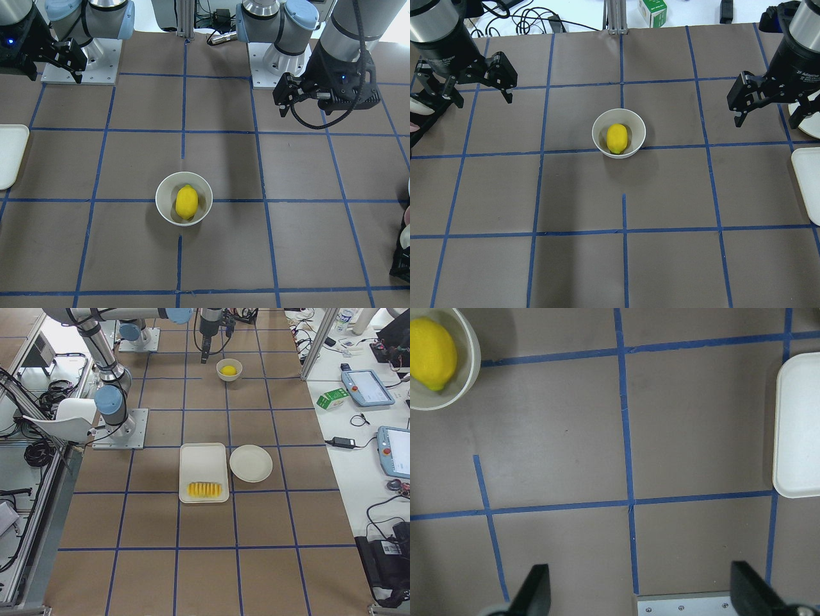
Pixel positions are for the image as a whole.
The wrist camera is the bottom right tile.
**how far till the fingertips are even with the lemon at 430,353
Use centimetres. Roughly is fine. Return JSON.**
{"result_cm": 24}

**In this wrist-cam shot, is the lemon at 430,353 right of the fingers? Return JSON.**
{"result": false}

